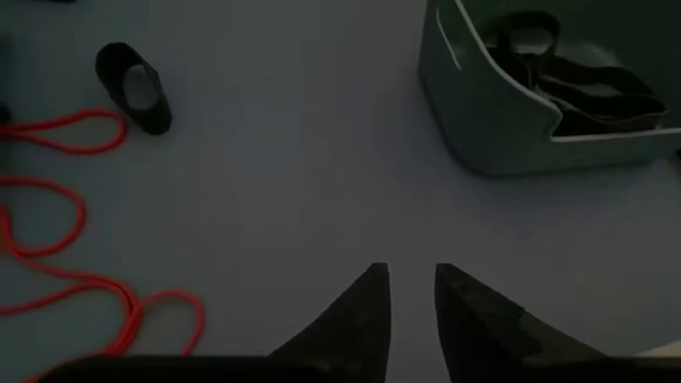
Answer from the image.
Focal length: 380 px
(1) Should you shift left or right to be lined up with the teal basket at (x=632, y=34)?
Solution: right
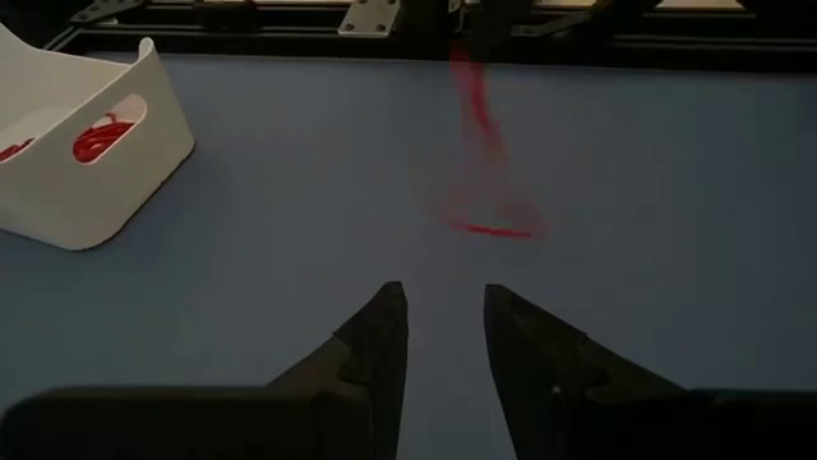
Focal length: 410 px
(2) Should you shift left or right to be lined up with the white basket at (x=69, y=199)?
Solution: left
